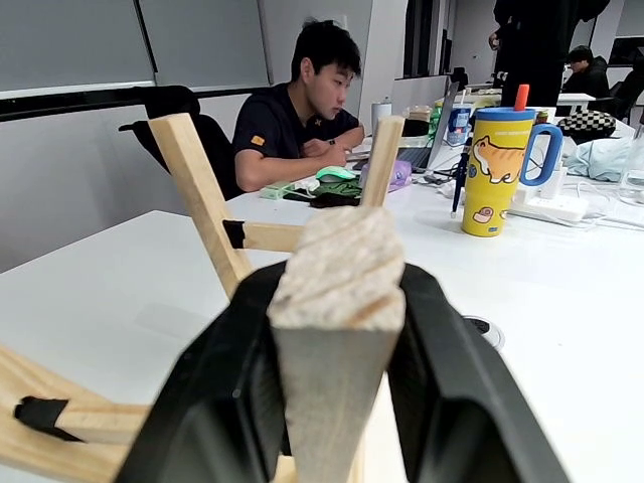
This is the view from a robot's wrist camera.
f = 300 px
Of the point at <519, 113> and the point at <348, 66>, the one with the larger depth is the point at <348, 66>.
The stool leg near <337, 273> is at a depth of 2.7 inches.
The point at <13, 335> is at a depth of 15.4 inches.
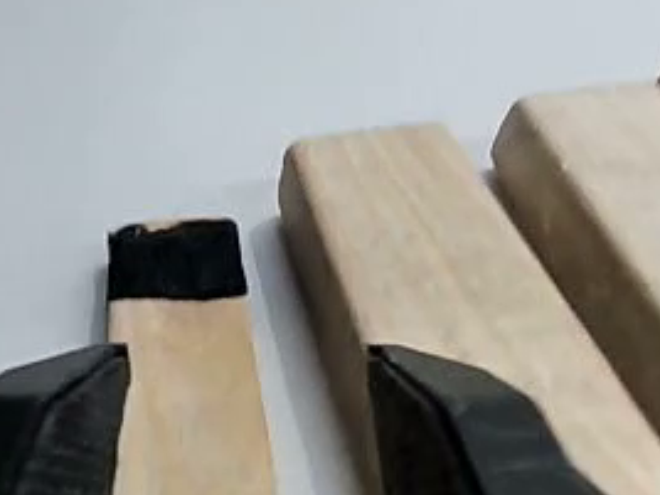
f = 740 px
Of the point at <619, 158> and the thin crossbar near <188, 483>, the one with the larger depth is the point at <619, 158>.
The point at <506, 23> is at a depth of 9.7 inches.
The point at <80, 338> is at a depth of 5.4 inches.
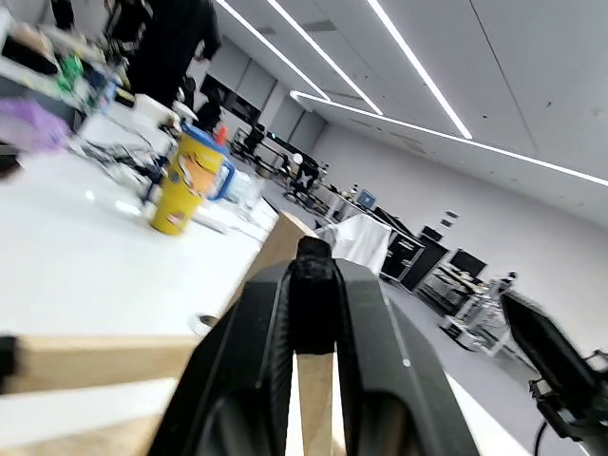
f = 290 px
Of the point at <41, 226> and the bar near <315, 405>, the one with the larger depth is the point at <41, 226>.
The point at <217, 273> is at a depth of 22.0 inches.
The point at <327, 252> is at a depth of 3.9 inches.
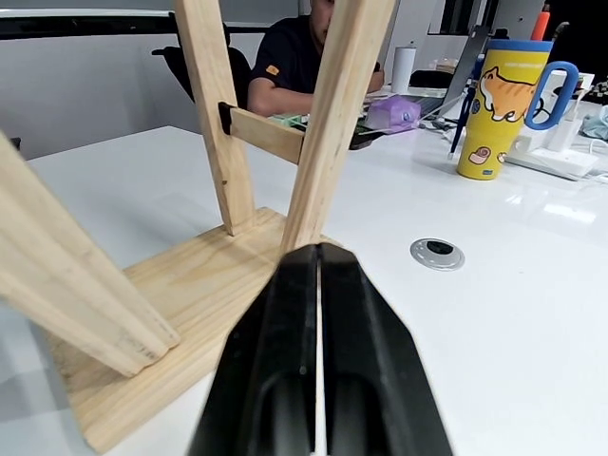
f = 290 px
Of the point at <542, 337> and the point at <476, 205>, the one with the larger depth is the point at <476, 205>.
The seat near <190, 275> is at a depth of 10.2 inches.
The point at <228, 194> is at a depth of 10.9 inches.
